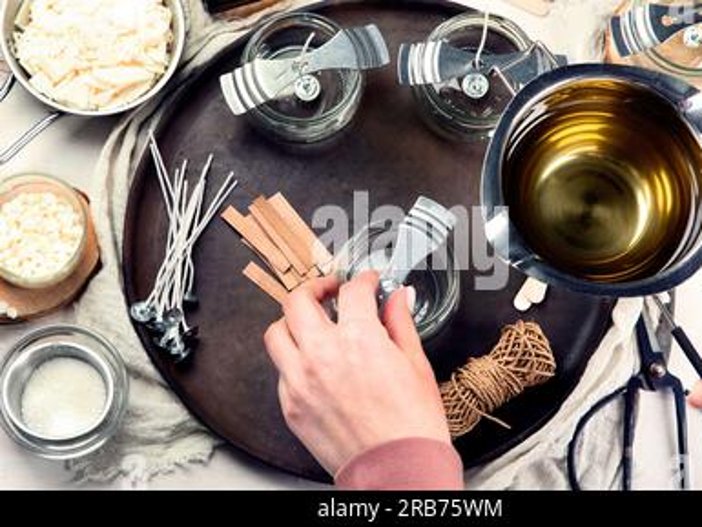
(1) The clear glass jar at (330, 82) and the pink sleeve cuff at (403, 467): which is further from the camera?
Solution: the clear glass jar
